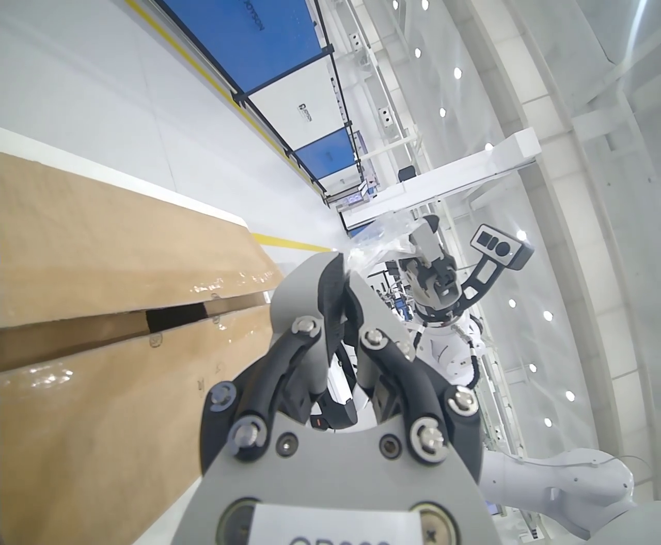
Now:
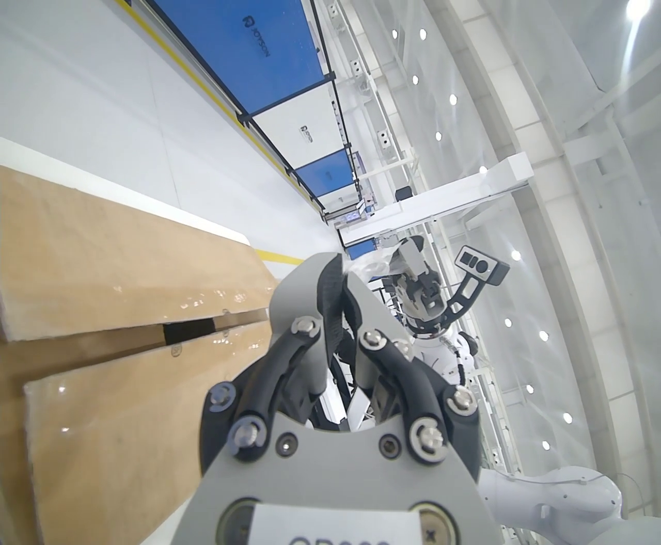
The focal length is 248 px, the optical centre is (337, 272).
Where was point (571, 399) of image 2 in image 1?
[574, 377]
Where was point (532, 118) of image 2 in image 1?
[540, 91]
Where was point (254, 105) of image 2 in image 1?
[249, 83]
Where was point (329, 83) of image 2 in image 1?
[327, 58]
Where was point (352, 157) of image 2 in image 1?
[353, 137]
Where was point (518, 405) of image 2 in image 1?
[521, 383]
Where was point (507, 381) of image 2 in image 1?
[511, 360]
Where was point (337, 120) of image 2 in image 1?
[337, 98]
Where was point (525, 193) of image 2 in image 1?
[532, 171]
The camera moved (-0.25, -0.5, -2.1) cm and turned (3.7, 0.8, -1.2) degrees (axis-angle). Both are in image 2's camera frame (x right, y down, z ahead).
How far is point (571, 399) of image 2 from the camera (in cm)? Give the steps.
In image 1: (574, 377)
Lens distortion: too large to triangulate
Depth ≈ 475.0 cm
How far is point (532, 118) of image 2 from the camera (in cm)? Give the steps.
In image 1: (540, 91)
Lens distortion: too large to triangulate
Depth ≈ 430.4 cm
